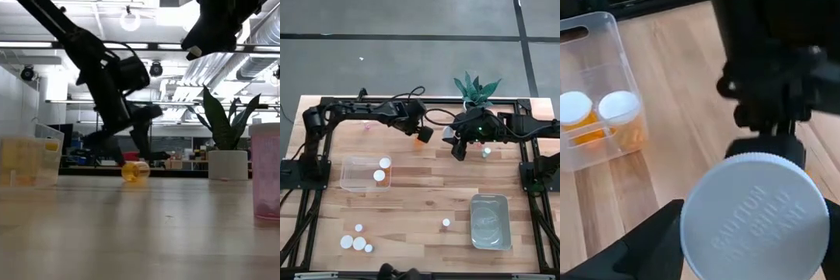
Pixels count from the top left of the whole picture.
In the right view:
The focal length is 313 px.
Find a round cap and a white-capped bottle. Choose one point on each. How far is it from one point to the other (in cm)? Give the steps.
Round cap: pixel (697, 238), depth ≈ 9.3 cm
White-capped bottle: pixel (754, 226), depth ≈ 9.2 cm
Gap in the image plane ≈ 1.7 cm
Depth gap = 9.3 − 9.2 = 0.1 cm
Total distance = √(gap in the image plane² + depth gap²) = √(1.7² + 0.1²) = 1.7 cm
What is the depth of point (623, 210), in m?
0.36
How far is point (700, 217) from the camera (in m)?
0.09
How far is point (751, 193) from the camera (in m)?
0.09
